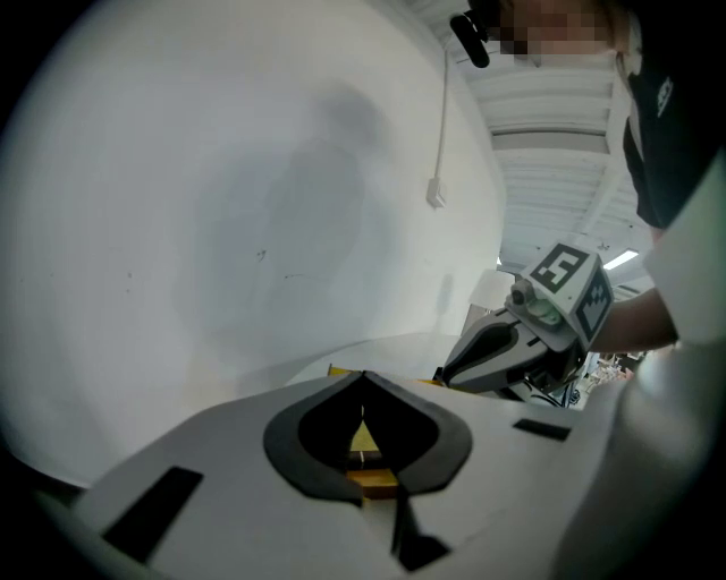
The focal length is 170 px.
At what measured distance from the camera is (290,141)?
26.6 centimetres

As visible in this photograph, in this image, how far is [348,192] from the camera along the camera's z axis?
381mm

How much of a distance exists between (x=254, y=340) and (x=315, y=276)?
0.640ft

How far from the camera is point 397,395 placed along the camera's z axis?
7.4 centimetres

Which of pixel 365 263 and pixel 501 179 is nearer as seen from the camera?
pixel 365 263

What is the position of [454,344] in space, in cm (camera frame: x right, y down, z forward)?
(41.7, 25.0, 69.0)

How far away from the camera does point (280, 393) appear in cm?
7.4

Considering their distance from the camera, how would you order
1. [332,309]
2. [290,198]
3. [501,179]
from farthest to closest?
[501,179] → [332,309] → [290,198]

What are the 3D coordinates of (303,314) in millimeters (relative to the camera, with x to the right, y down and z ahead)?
(-134, 59, 386)

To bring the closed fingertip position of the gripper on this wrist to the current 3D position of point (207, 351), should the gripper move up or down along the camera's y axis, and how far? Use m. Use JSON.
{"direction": "down", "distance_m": 0.072}

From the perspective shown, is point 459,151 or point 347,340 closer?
point 347,340

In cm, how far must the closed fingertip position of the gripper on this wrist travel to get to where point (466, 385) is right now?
10.8

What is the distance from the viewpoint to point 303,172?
30.4 cm

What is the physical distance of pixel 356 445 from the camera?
0.607 feet

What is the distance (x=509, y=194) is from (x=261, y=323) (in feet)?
10.48

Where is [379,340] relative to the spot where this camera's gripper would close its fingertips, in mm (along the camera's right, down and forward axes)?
(57, 128, 475)

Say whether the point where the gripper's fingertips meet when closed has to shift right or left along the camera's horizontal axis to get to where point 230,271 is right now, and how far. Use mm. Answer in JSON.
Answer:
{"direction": "left", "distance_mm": 246}

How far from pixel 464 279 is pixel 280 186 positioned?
1.16 meters

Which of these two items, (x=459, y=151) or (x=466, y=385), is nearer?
(x=466, y=385)

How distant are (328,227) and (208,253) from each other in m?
0.25

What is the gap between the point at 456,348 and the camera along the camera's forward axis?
18.4cm

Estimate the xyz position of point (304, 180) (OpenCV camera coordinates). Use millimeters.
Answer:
(-117, -226, 311)

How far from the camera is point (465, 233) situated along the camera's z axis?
0.91 meters

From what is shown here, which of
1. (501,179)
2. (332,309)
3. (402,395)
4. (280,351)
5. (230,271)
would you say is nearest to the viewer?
(402,395)

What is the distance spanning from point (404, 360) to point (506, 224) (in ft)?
12.44

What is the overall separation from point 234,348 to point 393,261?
488mm

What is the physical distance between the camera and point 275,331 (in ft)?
1.15
